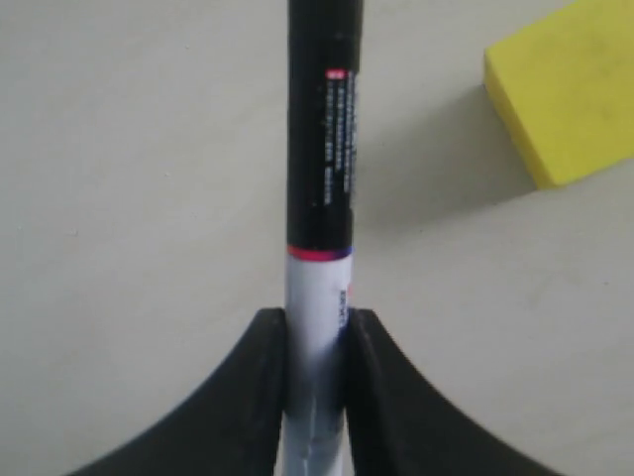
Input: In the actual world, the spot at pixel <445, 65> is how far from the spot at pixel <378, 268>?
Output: My estimate is 10.7 centimeters.
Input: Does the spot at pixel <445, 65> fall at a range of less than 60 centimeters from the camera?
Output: yes
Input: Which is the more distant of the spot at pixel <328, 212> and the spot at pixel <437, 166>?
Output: Farther: the spot at pixel <437, 166>
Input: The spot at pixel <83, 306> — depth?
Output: It's 32.4 centimeters away.
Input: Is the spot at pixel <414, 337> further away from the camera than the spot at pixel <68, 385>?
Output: no
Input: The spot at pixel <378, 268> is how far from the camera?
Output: That's 25.7 centimeters.
